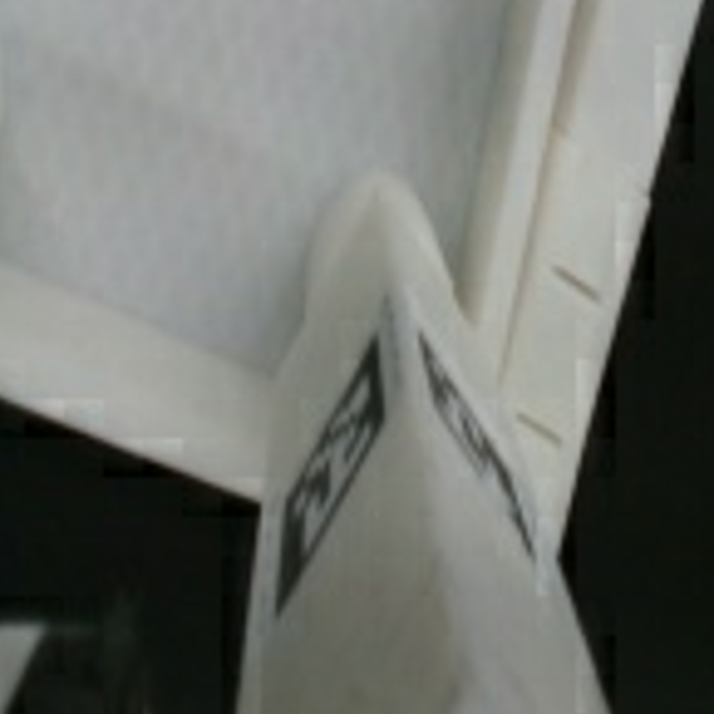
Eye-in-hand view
How far is point (381, 209) from me, looking through this camera? -> 14.8 cm
How far is point (307, 652) from me, looking through this camera? -> 8.8 cm
How far is point (455, 268) from me, looking through this camera? -> 19.0 cm
How far is point (371, 219) from me, looking through this camera? -> 14.9 cm
How far is point (199, 568) from me, looking through this camera? -> 20.4 cm
How far is point (17, 248) from me, looking through this camera? -> 18.7 cm
I want to know how far point (381, 209) is from point (307, 652). -> 6.9 cm
